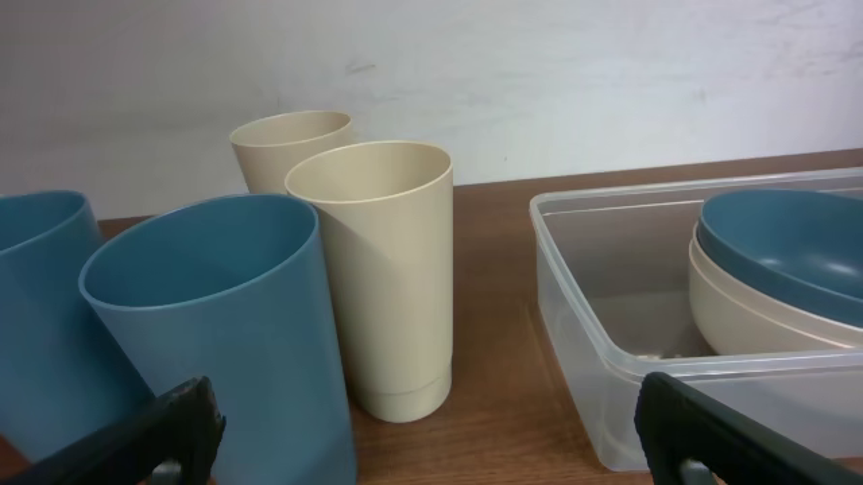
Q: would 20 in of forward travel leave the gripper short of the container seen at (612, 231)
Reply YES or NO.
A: NO
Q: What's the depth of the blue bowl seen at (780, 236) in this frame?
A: About 13.7 in
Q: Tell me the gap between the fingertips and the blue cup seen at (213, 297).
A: About 4.0 in
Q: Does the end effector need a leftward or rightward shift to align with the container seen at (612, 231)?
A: Right
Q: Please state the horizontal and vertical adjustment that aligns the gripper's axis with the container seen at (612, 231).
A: Right 5.8 in; down 3.0 in
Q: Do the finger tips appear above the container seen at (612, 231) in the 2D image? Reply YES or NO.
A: NO
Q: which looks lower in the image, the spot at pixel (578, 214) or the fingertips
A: The fingertips
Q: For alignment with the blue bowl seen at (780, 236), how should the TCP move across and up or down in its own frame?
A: Right 10.9 in; down 3.0 in
